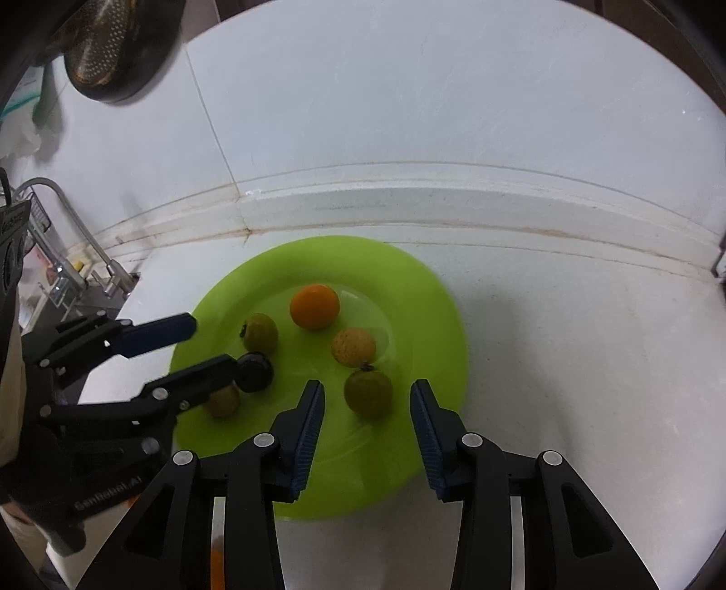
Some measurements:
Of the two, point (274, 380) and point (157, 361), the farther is point (157, 361).
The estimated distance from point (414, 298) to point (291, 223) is 171 millimetres.
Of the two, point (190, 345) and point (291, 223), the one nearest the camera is point (190, 345).
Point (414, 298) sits 189 millimetres from the camera.
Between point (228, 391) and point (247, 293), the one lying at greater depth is point (247, 293).
